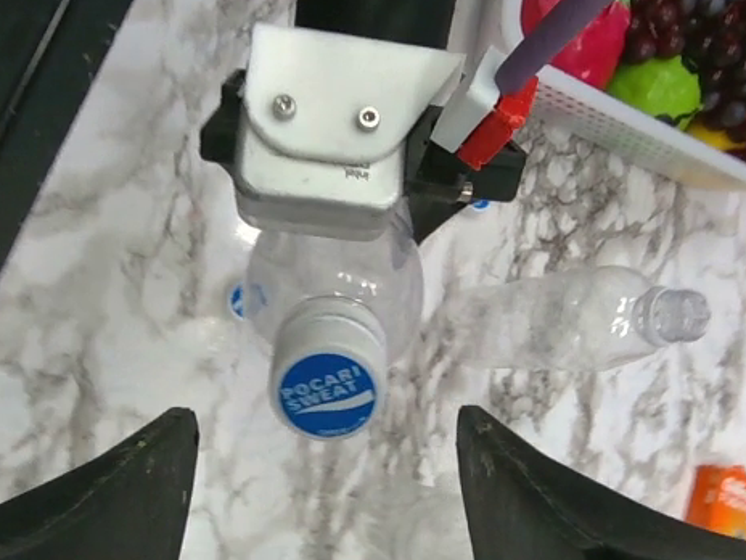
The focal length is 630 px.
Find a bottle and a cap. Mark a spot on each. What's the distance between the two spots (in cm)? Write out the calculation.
Bottle: at (594, 319), depth ≈ 35.7 cm
Cap: at (330, 364), depth ≈ 15.5 cm
Offset in the image plane ≈ 14.4 cm
Depth offset = 35.7 - 15.5 = 20.2 cm
Straight-line distance = √(offset in the image plane² + depth offset²) = √(14.4² + 20.2²) = 24.8 cm
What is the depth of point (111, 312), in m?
0.41
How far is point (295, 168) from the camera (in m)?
0.15
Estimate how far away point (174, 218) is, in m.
0.43
